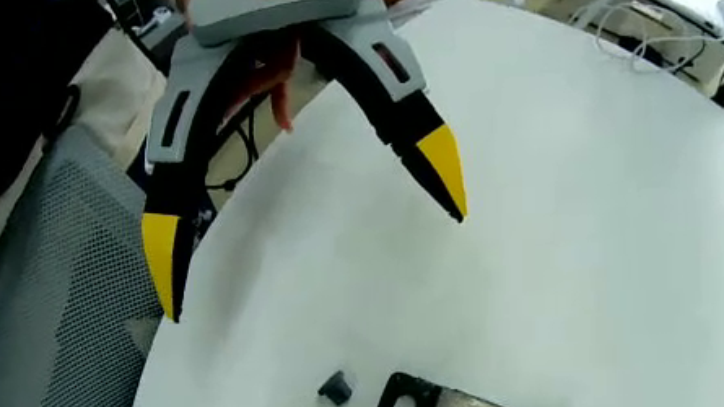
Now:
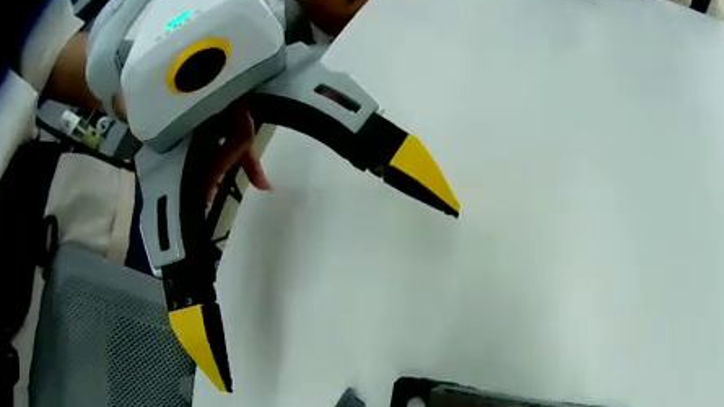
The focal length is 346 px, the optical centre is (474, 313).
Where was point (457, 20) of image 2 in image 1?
[506, 52]
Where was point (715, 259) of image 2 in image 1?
[690, 323]
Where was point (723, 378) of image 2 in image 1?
out of view
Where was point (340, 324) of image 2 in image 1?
[336, 304]
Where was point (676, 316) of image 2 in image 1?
[650, 365]
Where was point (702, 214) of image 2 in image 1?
[685, 282]
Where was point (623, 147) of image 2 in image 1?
[630, 208]
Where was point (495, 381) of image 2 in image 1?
[482, 392]
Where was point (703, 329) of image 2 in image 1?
[671, 381]
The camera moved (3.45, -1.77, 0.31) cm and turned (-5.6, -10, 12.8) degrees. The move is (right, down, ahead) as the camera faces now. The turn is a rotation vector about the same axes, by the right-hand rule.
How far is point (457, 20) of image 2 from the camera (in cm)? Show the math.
Match in image 1: (506, 52)
Lens distortion: too large to triangulate
Depth by eye ≈ 26.9 cm
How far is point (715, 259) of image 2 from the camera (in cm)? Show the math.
Match in image 1: (690, 323)
Lens distortion: too large to triangulate
Depth by eye ≈ 19.2 cm
